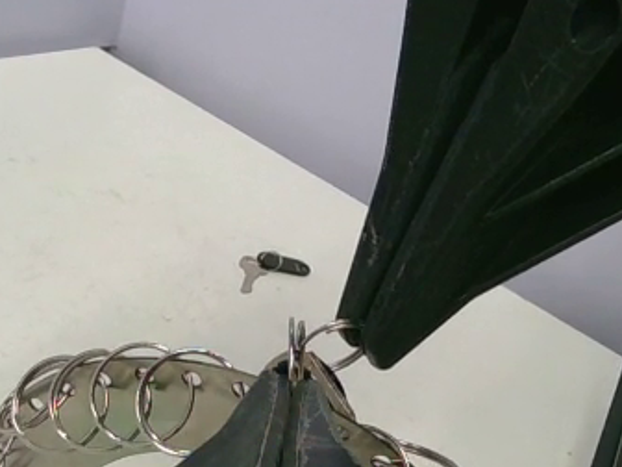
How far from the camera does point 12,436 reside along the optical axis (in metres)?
0.181

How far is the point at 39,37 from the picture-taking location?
2.749 ft

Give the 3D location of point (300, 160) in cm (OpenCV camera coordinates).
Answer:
(-1.2, -8.5, 87.6)

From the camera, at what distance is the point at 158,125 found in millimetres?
786

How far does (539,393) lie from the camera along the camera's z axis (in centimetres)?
60.3

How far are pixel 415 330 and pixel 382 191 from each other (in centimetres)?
3.0

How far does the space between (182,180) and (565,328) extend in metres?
0.401

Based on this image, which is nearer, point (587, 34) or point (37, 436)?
point (587, 34)

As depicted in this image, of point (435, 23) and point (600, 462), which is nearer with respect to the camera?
point (435, 23)

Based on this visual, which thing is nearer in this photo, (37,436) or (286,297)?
(37,436)

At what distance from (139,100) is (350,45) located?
0.238 m

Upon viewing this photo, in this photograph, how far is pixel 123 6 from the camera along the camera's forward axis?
3.072 ft

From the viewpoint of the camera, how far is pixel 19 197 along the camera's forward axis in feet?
1.932

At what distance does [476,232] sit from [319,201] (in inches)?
24.38

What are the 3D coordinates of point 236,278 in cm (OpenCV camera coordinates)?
(-6.1, 3.8, 59.5)

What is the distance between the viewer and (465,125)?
14.1 cm

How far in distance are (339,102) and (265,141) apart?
0.367 ft

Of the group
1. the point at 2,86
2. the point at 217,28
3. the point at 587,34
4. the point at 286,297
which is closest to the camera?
the point at 587,34

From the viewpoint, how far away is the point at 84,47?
2.951 ft

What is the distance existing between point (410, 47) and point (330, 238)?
562mm

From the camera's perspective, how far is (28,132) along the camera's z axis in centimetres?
68.1

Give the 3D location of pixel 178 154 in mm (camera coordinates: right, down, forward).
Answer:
(-133, -78, 744)

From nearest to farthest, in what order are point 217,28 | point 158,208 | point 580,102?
point 580,102
point 158,208
point 217,28
